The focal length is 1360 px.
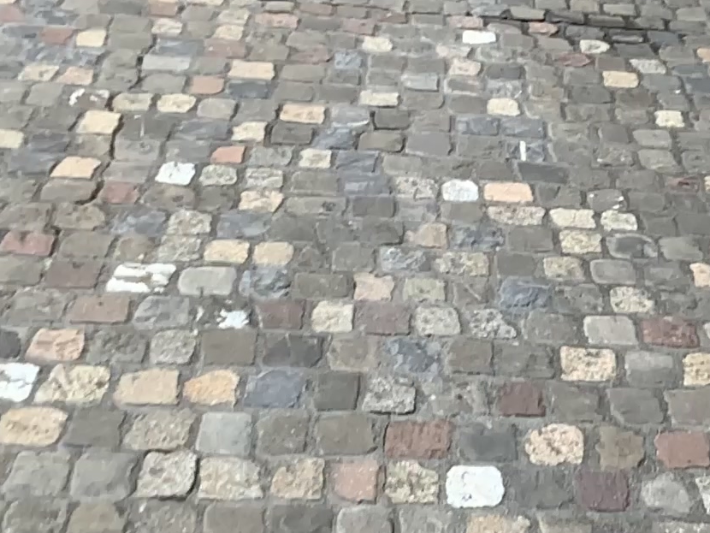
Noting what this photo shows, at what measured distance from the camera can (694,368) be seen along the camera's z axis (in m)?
2.36

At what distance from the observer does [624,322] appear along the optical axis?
8.08ft

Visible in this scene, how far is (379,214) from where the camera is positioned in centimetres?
275

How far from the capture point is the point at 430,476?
2.11 metres

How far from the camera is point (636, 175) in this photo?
9.58 ft

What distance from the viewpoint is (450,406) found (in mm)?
2257
